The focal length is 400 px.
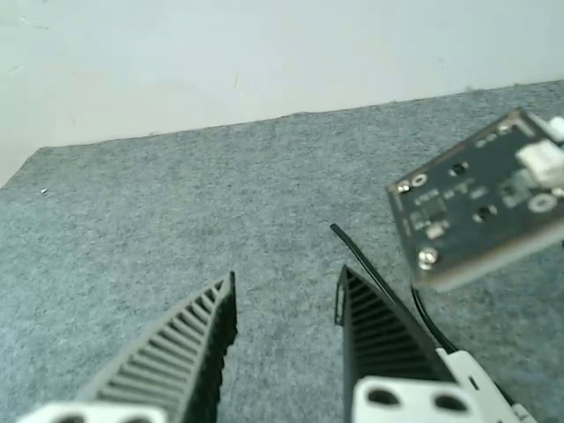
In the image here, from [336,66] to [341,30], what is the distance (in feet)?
0.120

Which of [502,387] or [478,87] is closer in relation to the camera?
[502,387]

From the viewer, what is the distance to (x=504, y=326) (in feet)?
0.750

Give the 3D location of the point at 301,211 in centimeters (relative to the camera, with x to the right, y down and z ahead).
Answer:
(1.9, 0.0, 33.8)

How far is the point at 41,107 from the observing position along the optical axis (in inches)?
19.99

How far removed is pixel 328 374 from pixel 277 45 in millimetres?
332

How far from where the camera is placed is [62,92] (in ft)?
1.610

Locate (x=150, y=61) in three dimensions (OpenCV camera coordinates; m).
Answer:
(-0.146, -0.169, 0.450)

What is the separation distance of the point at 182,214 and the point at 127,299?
9.5 centimetres

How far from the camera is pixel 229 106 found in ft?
1.557

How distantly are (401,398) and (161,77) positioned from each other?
0.458 metres

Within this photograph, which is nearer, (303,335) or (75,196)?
(303,335)

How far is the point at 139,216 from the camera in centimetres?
38.3

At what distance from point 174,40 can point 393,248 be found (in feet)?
1.056

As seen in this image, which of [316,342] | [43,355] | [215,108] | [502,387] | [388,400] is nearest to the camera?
[388,400]

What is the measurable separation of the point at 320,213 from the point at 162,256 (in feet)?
0.449

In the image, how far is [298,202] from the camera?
1.141 feet

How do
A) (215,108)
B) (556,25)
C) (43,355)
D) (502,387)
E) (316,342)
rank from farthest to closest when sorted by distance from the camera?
1. (215,108)
2. (556,25)
3. (43,355)
4. (316,342)
5. (502,387)

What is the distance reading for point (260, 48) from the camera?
42.6 centimetres

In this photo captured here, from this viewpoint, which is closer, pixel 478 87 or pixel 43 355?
pixel 43 355

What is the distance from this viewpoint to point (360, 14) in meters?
0.392

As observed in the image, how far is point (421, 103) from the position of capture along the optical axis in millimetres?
428

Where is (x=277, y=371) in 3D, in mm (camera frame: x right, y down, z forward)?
(-1, 95, 238)
